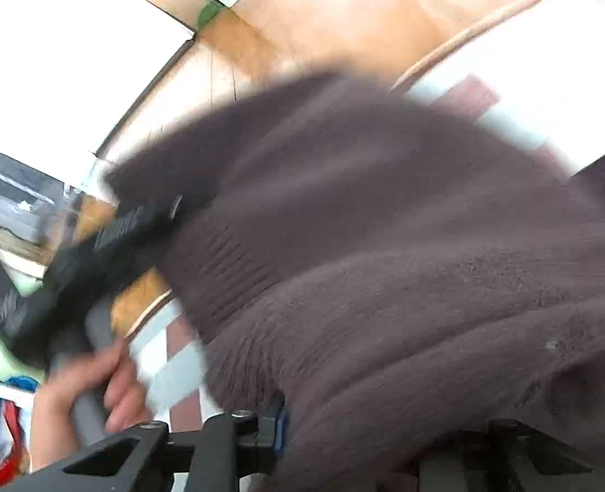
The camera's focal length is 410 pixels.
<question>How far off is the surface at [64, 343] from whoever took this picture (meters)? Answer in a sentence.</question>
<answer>That's 0.24 m.</answer>
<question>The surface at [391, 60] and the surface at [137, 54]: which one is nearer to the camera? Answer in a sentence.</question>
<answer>The surface at [391, 60] sits closer.</answer>
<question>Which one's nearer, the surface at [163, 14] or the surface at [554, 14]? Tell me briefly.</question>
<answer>The surface at [554, 14], by the look of it.</answer>
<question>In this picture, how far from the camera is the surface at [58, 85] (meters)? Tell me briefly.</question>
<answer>Approximately 1.40 m.</answer>
